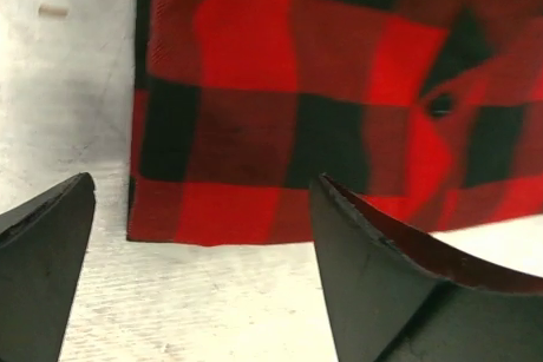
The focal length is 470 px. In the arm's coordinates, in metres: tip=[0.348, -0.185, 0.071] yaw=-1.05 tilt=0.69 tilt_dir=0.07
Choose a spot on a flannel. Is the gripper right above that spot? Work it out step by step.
Flannel: at (368, 13)
Spot straight below the gripper: (174, 149)
Offset right in the picture ≈ 0.076 m
Offset up in the picture ≈ 0.053 m
Picture right, in the arm's axes = (cos(yaw), sin(yaw)) = (cos(-1.05), sin(-1.05)) = (0.498, -0.867)
Picture up, in the arm's axes = (-sin(yaw), cos(yaw)) = (0.867, 0.498)
Move = offset right * picture right + offset up * picture up = 0.076 * (0.498, -0.867) + 0.053 * (0.867, 0.498) = (0.084, -0.039) m
New position = tip + move = (0.348, -0.185) + (0.084, -0.039) = (0.432, -0.224) m
Length of the move = sqrt(0.084^2 + (-0.039)^2) = 0.093 m
Lined up (within 0.02 m)? 0.093 >= 0.02, so no
